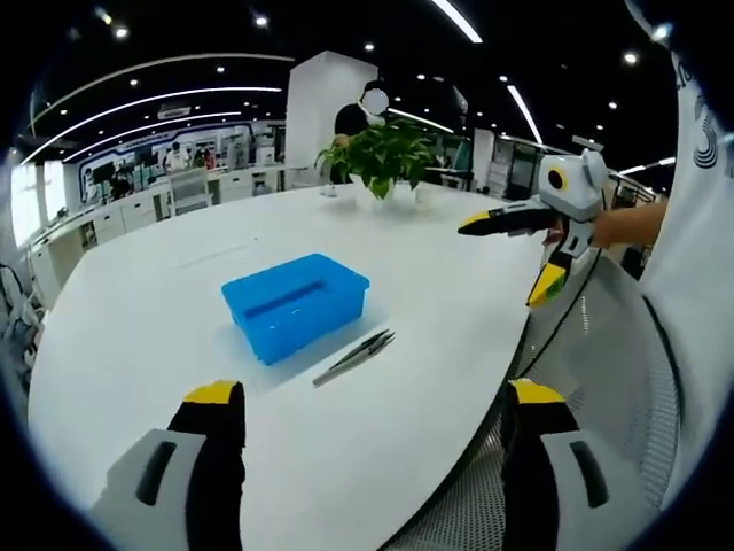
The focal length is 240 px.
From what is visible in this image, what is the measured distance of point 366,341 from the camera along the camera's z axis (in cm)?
28.6

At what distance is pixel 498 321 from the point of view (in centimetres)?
33.8

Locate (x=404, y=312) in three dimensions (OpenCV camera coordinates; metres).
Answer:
(0.048, 0.051, 0.351)

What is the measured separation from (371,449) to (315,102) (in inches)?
142.41

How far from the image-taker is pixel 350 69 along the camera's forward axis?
2.575 m

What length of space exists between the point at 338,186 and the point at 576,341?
1367mm

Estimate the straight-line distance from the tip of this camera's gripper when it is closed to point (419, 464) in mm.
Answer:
114

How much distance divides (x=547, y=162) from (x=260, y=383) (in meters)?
0.397

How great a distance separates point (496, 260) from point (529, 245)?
0.289 m

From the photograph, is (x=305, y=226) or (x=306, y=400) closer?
(x=306, y=400)

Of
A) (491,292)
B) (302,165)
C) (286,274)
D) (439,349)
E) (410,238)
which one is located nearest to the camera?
(439,349)

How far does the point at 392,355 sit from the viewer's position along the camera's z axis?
0.903 ft

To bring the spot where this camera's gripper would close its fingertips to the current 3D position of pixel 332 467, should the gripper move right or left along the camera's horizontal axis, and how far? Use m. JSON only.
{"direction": "left", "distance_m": 0.036}

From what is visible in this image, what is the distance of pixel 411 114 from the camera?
452.4 centimetres

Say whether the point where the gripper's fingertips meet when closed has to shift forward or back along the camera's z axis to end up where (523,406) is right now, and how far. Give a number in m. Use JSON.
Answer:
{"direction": "back", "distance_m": 0.044}

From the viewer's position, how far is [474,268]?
50.3cm

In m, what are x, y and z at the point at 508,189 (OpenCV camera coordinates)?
(3.346, -2.150, 4.970)

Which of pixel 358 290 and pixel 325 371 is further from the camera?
pixel 358 290

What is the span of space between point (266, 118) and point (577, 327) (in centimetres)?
617.2

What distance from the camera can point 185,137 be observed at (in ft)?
11.520

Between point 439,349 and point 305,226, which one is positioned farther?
point 305,226

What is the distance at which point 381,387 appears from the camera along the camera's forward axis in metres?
0.234

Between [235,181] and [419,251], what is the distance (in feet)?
8.466

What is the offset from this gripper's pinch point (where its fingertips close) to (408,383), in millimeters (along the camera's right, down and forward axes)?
(36, 54, 123)

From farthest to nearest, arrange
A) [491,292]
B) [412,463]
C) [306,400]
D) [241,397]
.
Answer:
[491,292] → [306,400] → [412,463] → [241,397]

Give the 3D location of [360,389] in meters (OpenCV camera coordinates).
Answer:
(-0.011, 0.114, 0.230)

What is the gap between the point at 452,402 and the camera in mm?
217
